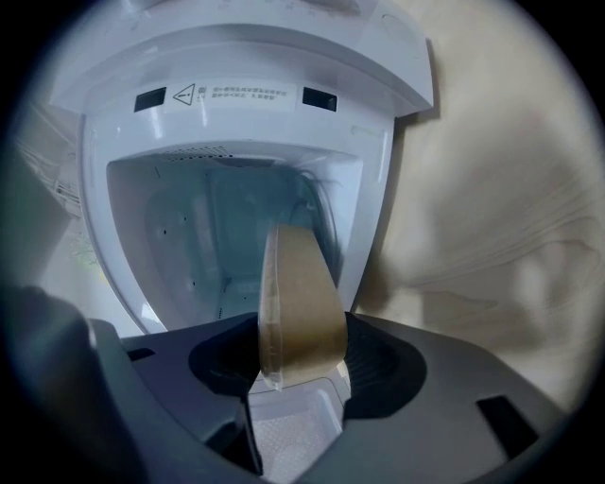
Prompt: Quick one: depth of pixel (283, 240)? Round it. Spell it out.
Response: Twelve centimetres

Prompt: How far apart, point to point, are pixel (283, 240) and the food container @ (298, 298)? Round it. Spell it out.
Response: Six centimetres

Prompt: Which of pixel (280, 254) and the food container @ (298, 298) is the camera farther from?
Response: Pixel (280, 254)

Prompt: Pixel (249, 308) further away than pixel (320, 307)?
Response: Yes

